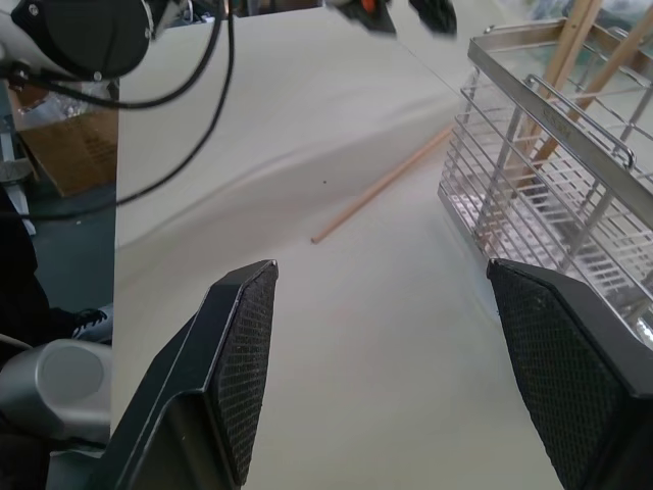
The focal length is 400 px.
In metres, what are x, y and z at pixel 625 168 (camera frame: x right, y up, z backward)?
(0.129, 0.032, -0.168)

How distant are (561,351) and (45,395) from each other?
1.454ft

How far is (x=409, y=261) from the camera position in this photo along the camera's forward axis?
0.31m

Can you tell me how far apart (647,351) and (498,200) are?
0.23 metres

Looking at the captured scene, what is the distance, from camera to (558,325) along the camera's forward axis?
0.07 meters

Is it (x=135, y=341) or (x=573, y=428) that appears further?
(x=135, y=341)

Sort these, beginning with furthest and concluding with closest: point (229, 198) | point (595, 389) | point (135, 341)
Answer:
point (229, 198)
point (135, 341)
point (595, 389)

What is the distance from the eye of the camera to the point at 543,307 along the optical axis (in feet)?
0.24

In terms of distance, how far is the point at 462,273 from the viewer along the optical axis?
0.990 feet

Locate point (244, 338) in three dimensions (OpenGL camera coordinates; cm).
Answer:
(-1.4, -1.7, -7.2)

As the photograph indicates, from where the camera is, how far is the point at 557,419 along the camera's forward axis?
0.231ft

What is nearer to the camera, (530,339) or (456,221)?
(530,339)

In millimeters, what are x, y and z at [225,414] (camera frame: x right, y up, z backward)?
(-15, -26, -62)

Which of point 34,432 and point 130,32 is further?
point 34,432

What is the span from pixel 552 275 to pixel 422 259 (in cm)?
23.5

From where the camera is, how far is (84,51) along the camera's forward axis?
0.22m

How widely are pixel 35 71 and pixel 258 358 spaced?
24.9 centimetres

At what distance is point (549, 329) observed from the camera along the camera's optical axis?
0.07 meters

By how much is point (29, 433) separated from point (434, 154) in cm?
45.1

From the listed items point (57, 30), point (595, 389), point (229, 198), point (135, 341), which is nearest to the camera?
point (595, 389)

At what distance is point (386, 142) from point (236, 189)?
0.534ft

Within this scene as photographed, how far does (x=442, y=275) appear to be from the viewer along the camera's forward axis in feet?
0.99

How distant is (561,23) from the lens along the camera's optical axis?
25.4cm
